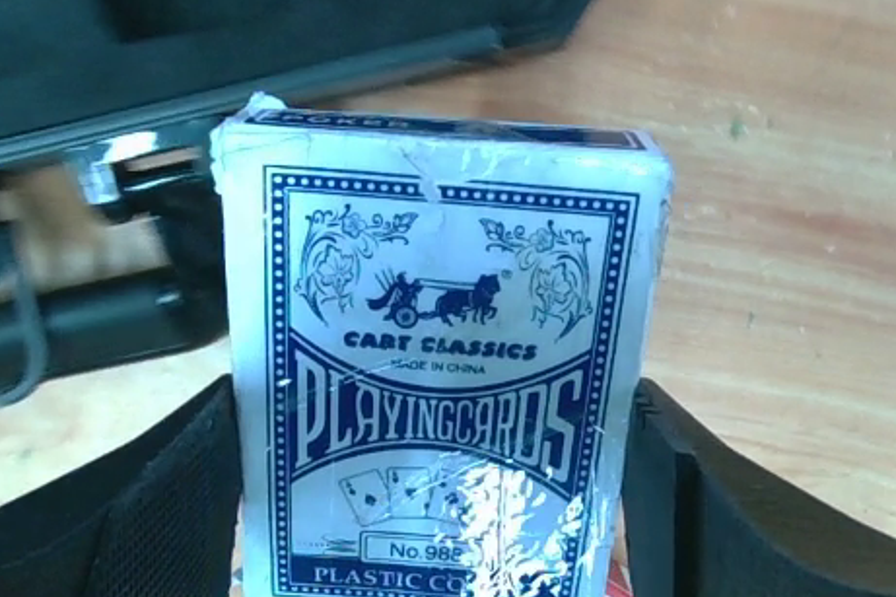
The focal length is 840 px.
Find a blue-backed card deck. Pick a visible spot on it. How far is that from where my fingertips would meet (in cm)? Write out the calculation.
Where the fingertips would meet: pixel (441, 401), depth ≈ 14.9 cm
Blue-backed card deck: pixel (446, 374), depth ≈ 13.1 cm
Forward = object depth - fingertip depth = 13.1 - 14.9 = -1.8 cm
Right of the fingertips ≈ 0.1 cm
Down from the fingertips ≈ -0.7 cm
Straight-line distance = sqrt(forward^2 + right^2 + down^2) = sqrt((-1.8)^2 + 0.1^2 + (-0.7)^2) = 1.9 cm
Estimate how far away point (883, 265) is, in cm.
23.7
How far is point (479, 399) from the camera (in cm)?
13.2
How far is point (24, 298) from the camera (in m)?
0.214
